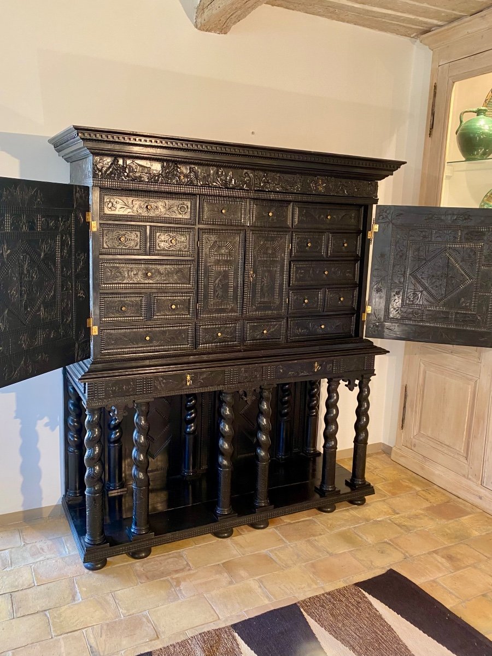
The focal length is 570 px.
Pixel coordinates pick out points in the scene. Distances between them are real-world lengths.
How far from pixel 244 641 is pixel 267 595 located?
0.29 metres

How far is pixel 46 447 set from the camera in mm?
2908

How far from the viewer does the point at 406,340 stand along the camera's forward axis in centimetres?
310

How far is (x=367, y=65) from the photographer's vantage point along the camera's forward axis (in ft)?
11.3

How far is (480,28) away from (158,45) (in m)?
1.76

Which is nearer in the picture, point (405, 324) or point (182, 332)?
point (182, 332)

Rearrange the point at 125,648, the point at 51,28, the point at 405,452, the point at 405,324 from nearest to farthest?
the point at 125,648, the point at 51,28, the point at 405,324, the point at 405,452

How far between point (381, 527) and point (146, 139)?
7.36ft

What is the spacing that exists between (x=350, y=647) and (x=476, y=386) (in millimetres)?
1692

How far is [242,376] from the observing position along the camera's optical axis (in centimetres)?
273

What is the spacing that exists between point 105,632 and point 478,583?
1.63 meters

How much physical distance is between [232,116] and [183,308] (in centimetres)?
119

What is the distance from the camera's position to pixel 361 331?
3.09 meters

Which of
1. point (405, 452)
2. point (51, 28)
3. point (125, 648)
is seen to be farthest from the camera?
point (405, 452)

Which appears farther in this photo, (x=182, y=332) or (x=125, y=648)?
(x=182, y=332)

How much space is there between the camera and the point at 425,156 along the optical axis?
11.6 feet

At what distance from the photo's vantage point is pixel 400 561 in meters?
2.69

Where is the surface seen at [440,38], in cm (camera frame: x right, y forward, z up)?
(115, 335, 171)

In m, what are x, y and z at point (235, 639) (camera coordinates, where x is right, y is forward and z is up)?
(-0.04, 2.15, -1.18)

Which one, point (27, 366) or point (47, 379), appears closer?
point (27, 366)

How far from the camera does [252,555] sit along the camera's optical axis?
8.81ft

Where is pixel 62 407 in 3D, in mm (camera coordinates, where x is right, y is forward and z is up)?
(-948, 2922, -411)

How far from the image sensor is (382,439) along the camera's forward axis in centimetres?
400
